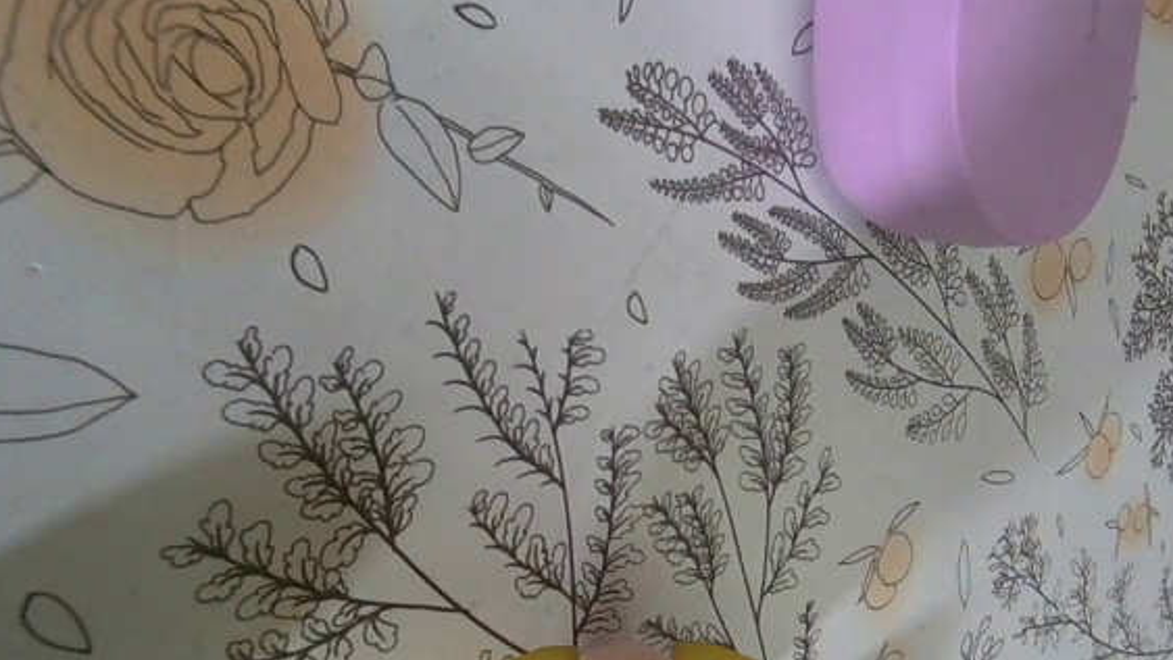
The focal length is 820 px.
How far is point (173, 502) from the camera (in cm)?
7.2
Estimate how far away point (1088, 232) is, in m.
0.152
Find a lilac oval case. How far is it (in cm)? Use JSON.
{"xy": [978, 36], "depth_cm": 8.5}
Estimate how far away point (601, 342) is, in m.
0.095
